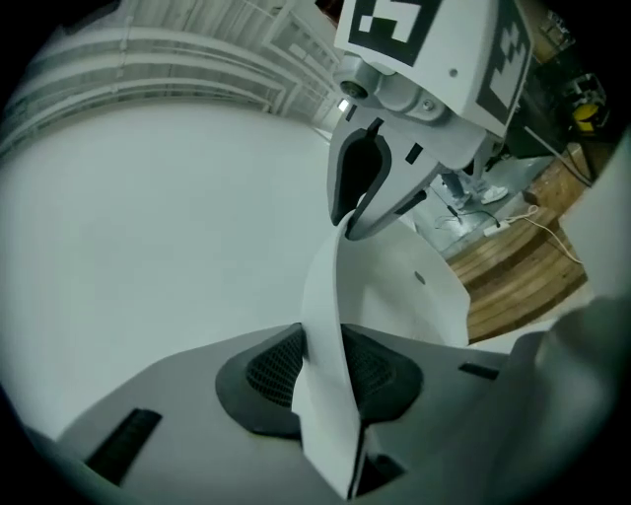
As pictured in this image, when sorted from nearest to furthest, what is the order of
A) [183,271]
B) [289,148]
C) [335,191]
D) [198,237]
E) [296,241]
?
[335,191]
[183,271]
[198,237]
[296,241]
[289,148]

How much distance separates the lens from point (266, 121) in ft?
3.458

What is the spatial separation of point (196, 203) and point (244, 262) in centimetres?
22.7

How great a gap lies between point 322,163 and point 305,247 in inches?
36.07

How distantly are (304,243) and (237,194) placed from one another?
0.906ft

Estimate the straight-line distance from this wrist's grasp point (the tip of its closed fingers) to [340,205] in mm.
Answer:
111

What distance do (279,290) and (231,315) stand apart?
12.5 centimetres

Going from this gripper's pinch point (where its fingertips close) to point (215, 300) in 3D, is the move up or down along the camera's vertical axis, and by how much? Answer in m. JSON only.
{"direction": "down", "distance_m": 0.048}

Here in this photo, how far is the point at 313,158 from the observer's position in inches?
40.64

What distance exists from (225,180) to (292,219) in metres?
0.279

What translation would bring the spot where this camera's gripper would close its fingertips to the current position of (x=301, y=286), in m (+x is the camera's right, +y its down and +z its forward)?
(-0.048, 0.044, 0.281)

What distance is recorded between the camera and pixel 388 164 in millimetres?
91

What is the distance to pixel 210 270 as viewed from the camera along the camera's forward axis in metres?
0.283

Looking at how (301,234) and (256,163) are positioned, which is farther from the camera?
(256,163)

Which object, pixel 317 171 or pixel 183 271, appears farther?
pixel 317 171

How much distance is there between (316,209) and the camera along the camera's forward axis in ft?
2.123

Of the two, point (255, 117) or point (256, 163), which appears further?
point (255, 117)

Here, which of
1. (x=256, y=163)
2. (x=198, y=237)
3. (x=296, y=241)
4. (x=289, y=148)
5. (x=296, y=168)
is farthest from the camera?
(x=289, y=148)

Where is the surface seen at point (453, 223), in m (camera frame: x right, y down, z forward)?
(1.366, -0.269, 1.164)

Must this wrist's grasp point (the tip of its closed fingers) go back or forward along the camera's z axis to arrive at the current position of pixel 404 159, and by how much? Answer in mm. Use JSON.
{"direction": "back", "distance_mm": 27}

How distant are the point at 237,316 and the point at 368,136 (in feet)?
1.140

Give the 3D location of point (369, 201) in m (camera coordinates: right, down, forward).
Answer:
(0.042, -0.039, 0.111)

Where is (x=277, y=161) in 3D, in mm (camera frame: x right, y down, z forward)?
(-207, -480, 718)

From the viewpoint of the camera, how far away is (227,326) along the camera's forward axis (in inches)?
9.65

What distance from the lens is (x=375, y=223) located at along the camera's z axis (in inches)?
4.49

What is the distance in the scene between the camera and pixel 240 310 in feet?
0.906

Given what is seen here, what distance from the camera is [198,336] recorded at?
206mm
